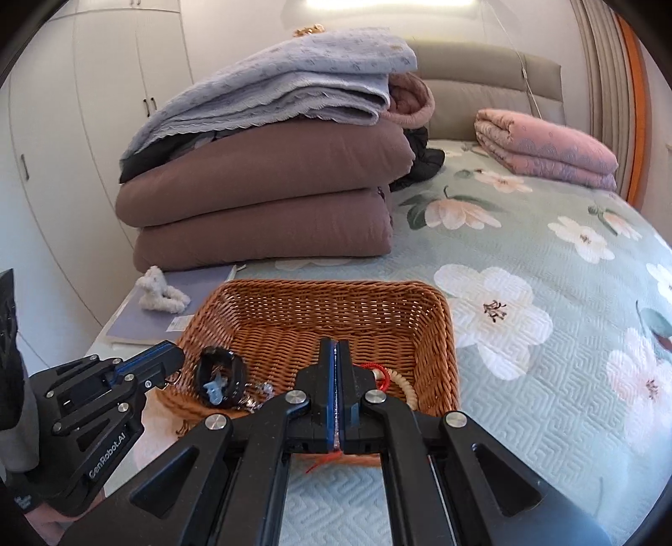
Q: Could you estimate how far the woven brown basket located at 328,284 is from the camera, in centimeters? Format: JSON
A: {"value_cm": 30}
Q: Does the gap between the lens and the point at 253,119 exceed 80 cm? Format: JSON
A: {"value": false}
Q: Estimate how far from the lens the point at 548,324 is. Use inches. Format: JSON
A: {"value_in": 10}
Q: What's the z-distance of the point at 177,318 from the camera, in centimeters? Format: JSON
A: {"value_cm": 36}
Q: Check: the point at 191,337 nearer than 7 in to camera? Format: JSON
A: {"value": false}
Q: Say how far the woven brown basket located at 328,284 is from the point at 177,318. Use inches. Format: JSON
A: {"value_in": 10}
